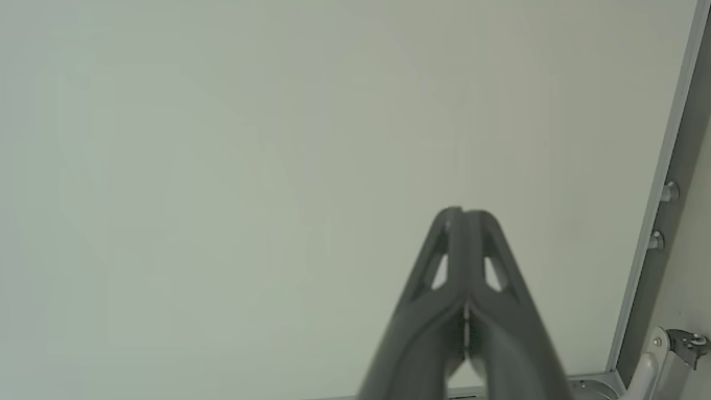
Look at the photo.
<question>For my depth test, please say which of pixel (109,376) and pixel (276,171) is the farther object.</question>
<answer>Pixel (109,376).</answer>
<question>How far into the scene is pixel (137,197), counting from the camera?</question>
<answer>748 millimeters.</answer>
<question>Depth reading at pixel (693,219)?</question>
<answer>696 millimeters.</answer>
<question>What depth would a depth sensor at the camera report for pixel (633,316)?</question>
<answer>896 millimeters.</answer>
